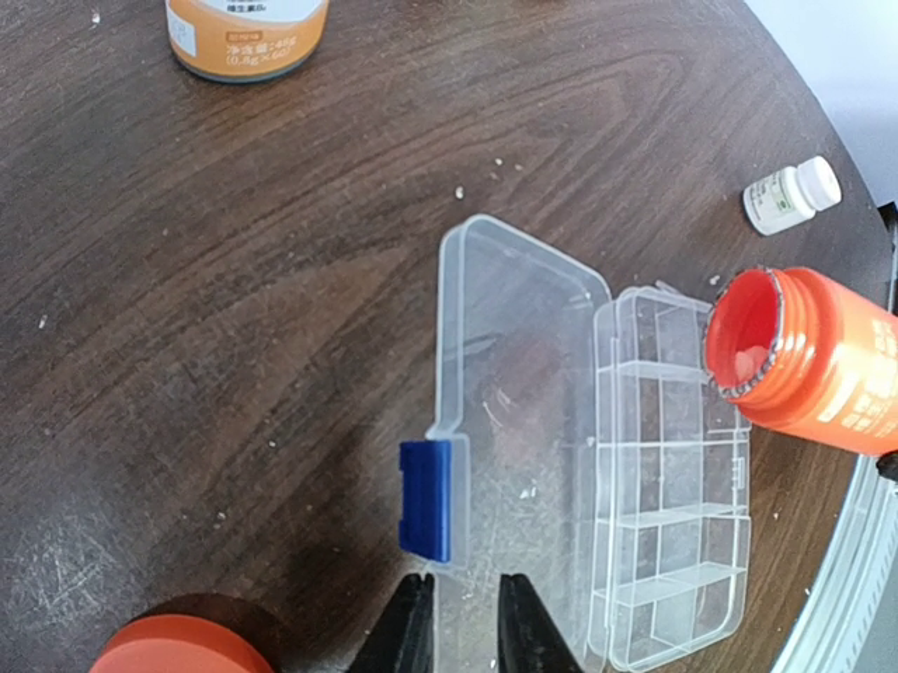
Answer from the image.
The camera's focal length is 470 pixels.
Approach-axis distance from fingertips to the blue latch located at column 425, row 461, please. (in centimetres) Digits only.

1.2

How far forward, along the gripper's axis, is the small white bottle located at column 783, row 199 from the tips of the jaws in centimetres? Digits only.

14.5

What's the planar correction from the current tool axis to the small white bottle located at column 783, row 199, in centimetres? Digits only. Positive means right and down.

(16.0, -7.7)

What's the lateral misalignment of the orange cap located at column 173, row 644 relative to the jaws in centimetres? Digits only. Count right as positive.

-6.5

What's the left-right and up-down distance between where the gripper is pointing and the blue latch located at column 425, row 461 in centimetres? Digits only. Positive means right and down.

(-0.8, -2.8)

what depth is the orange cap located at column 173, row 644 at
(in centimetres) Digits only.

7.7

